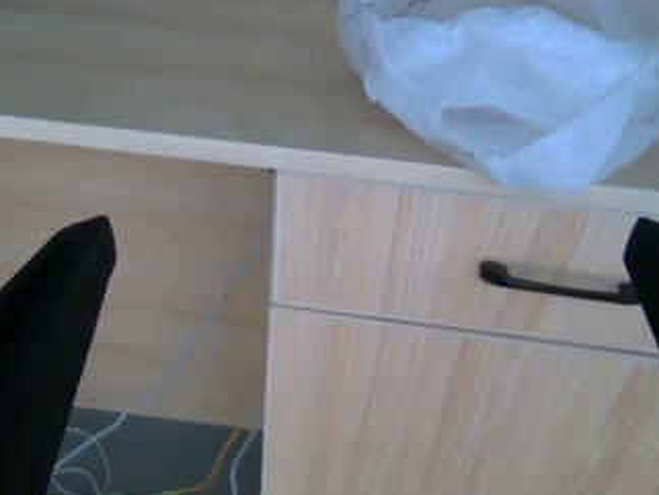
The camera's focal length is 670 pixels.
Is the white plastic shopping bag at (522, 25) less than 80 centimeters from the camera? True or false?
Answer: true
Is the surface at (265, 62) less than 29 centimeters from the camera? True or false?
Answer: false
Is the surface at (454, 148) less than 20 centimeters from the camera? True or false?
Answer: false
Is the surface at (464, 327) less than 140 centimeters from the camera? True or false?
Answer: true
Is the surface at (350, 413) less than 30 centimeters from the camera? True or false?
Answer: false
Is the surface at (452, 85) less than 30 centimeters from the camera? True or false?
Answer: false
